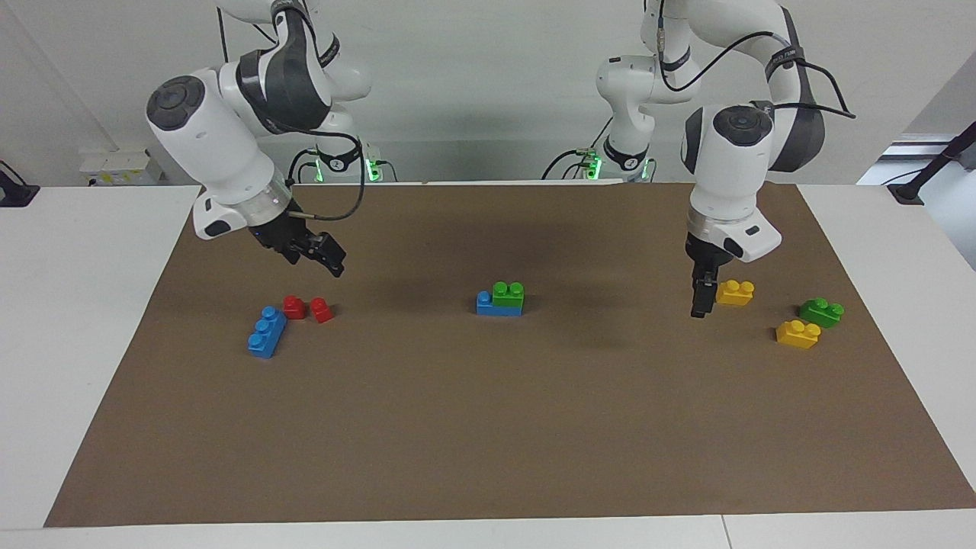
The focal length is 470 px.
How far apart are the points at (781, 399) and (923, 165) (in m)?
0.81
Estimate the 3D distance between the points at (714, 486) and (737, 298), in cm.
40.8
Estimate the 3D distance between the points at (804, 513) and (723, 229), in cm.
53.2
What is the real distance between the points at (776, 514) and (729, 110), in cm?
67.1
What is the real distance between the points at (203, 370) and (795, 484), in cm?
112.3
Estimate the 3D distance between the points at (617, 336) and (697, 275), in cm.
26.9
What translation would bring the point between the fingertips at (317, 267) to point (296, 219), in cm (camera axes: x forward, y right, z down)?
-12.4, 1.5, -6.6
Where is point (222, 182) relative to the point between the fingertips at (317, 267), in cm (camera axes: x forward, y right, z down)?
-23.5, -2.8, -9.7
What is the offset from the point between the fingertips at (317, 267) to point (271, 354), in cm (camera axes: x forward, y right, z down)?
15.0, -14.8, 17.4
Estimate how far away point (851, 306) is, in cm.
103.8
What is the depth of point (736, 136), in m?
0.58
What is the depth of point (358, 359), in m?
0.95
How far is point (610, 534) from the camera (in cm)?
77.0
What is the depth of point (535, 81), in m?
1.71
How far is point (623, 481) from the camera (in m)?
0.82
